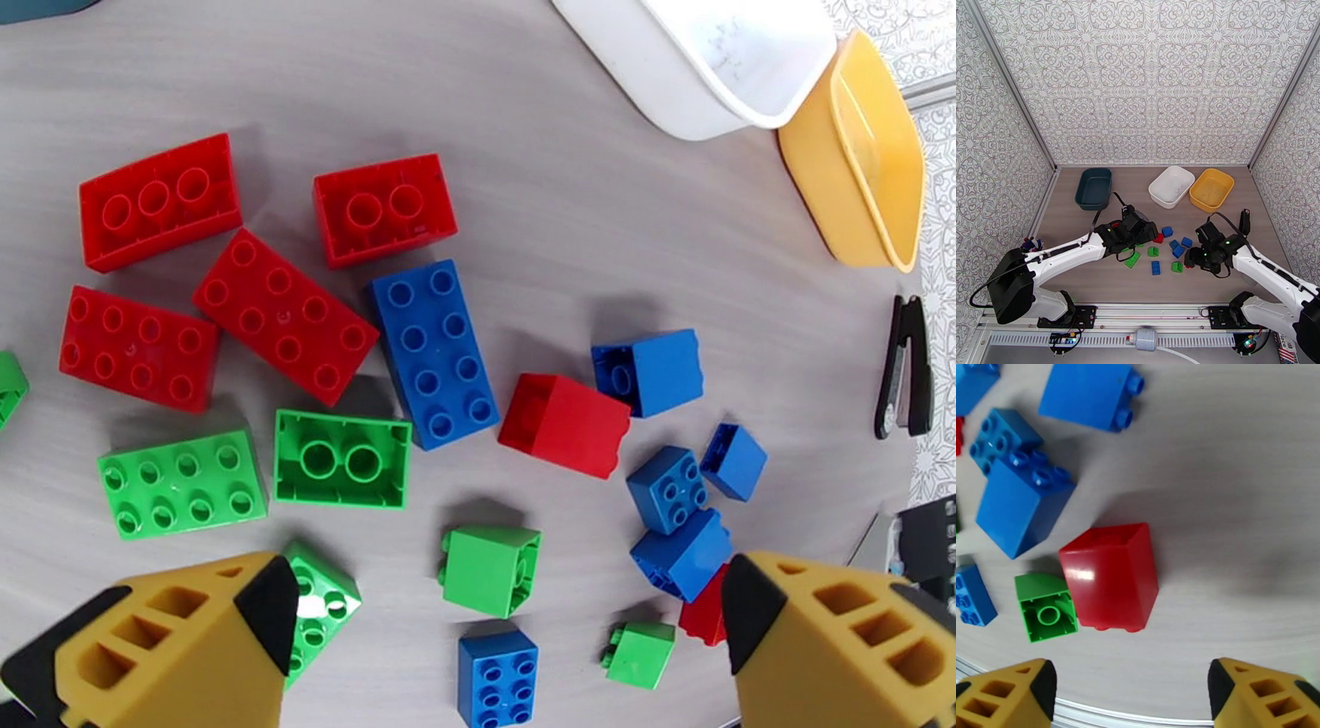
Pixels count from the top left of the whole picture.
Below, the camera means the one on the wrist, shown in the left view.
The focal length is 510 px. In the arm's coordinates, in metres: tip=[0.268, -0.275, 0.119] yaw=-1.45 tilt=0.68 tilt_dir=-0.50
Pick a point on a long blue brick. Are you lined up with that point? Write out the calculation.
Long blue brick: at (434, 355)
Where the gripper would land if it went straight down: (394, 503)
Gap right in the image ≈ 0.015 m
Gap up in the image ≈ 0.053 m
Image right, in the arm's axes = (cos(yaw), sin(yaw)) = (cos(-1.45), sin(-1.45)) = (0.121, -0.993)
Image up, in the arm's axes = (-sin(yaw), cos(yaw)) = (0.993, 0.121)
Move = gap right * image right + gap up * image up = 0.015 * (0.121, -0.993) + 0.053 * (0.993, 0.121) = (0.054, -0.008) m
Target = tip + move = (0.268, -0.275) + (0.054, -0.008) = (0.322, -0.283) m
Distance to move = sqrt(0.054^2 + (-0.008)^2) = 0.055 m
Lined up (within 0.02 m)? 0.055 >= 0.02, so no
